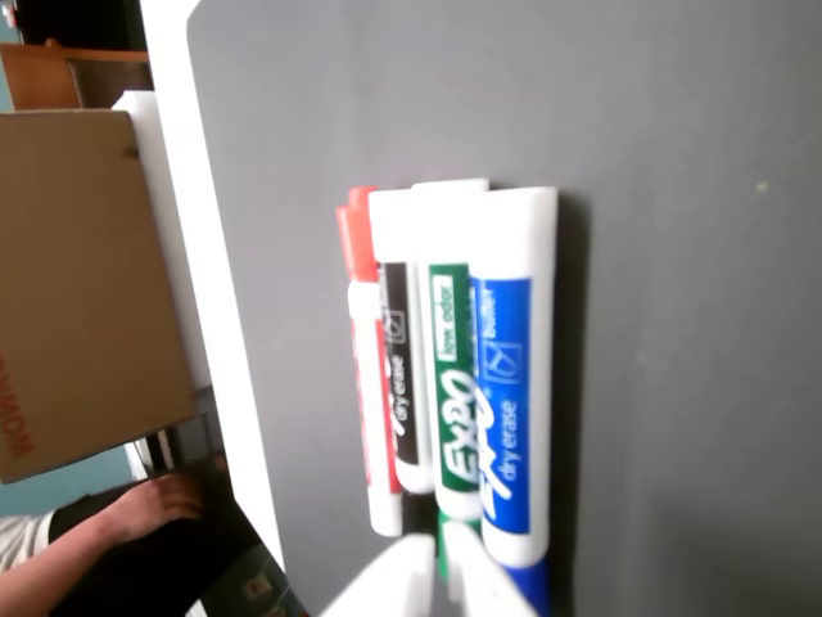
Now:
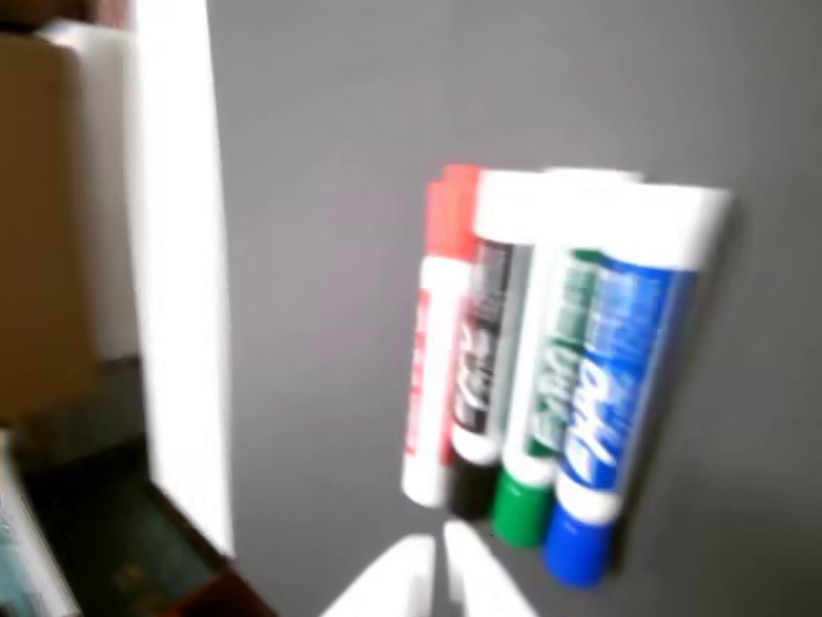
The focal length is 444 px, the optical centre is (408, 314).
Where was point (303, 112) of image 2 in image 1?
[259, 152]
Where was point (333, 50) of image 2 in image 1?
[269, 91]
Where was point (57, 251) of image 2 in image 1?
[133, 296]
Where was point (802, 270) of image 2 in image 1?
[669, 269]
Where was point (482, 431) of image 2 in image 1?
[415, 459]
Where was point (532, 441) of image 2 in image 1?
[449, 474]
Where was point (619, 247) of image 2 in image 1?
[475, 259]
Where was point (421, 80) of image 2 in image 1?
[328, 107]
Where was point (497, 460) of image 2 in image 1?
[433, 490]
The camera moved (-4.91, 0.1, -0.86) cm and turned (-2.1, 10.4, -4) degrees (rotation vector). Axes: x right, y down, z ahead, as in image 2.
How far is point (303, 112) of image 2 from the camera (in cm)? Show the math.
Same point in image 1: (259, 152)
Lens distortion: small
Corrected for the turn = (259, 152) rotated by (2.1, -10.4, 4) degrees = (173, 105)
Disparity in x = 173 - 303 = -130 px
Pixels from centre = 173 - 408 = -235 px
Depth = (focal length · move right - pixels from centre · move ahead) / disparity = (444 · (-4.91) - (-235) · (-0.86)) / (-130) = (-2180.04 - 202.1) / (-130) = -2382.14 / (-130) = 18.3 cm
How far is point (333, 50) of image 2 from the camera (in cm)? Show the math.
Same point in image 1: (269, 91)
Lens distortion: small
Corrected for the turn = (269, 91) rotated by (2.1, -10.4, 4) degrees = (189, 39)
Disparity in x = 189 - 333 = -144 px
Pixels from centre = 189 - 408 = -219 px
Depth = (focal length · move right - pixels from centre · move ahead) / disparity = (444 · (-4.91) - (-219) · (-0.86)) / (-144) = (-2180.04 - 188.34) / (-144) = -2368.38 / (-144) = 16.4 cm
